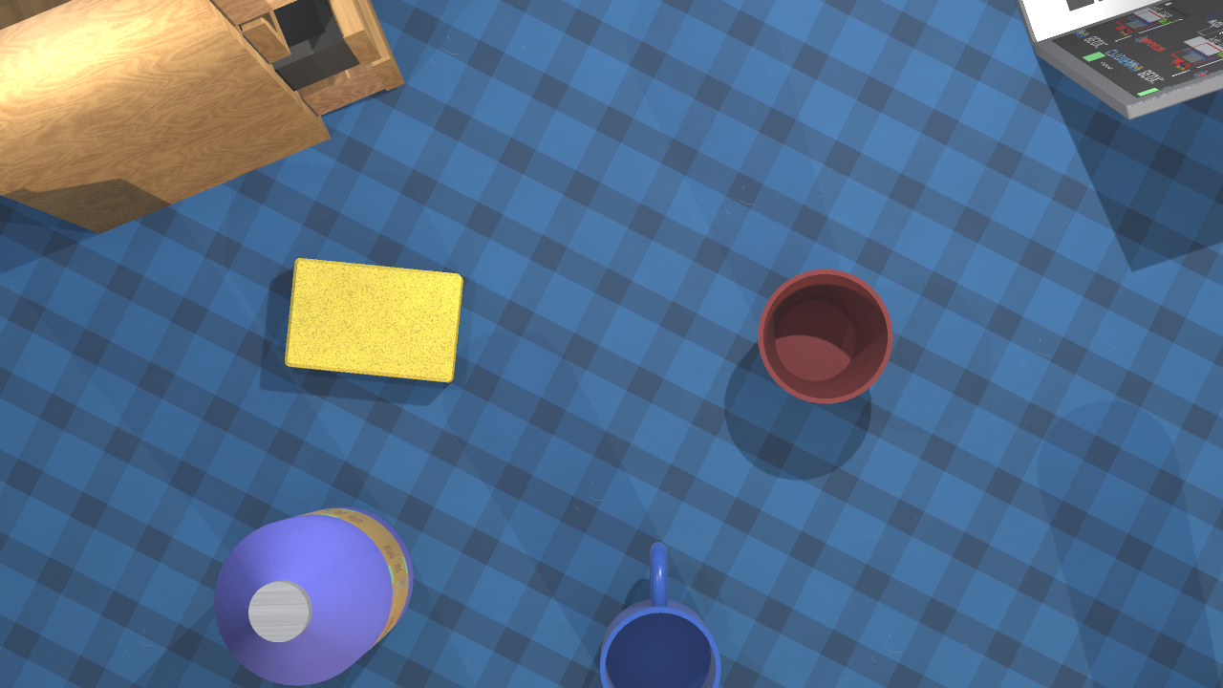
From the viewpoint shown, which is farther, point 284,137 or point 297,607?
point 284,137

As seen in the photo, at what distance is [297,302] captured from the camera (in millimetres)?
1598

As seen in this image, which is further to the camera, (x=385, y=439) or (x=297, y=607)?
(x=385, y=439)

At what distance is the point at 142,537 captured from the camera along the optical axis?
1.624 m

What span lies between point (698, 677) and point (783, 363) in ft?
0.655

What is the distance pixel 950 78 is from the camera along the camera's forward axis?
5.359 ft

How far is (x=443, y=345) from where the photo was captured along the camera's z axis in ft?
5.241

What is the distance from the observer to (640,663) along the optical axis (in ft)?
5.306

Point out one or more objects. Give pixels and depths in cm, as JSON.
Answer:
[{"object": "bottle", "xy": [312, 593], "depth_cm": 133.8}, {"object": "mug", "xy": [658, 641], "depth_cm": 161.8}]

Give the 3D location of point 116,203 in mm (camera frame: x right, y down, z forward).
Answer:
(-290, -82, 1539)

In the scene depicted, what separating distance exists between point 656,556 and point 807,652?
130 millimetres

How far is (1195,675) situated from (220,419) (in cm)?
62.2

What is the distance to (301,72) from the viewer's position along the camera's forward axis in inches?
57.26

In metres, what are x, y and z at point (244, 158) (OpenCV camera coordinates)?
(-0.219, -0.111, 1.570)

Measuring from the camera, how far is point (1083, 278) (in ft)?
5.346

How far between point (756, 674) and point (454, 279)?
306 mm

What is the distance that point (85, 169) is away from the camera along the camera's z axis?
139.2 cm
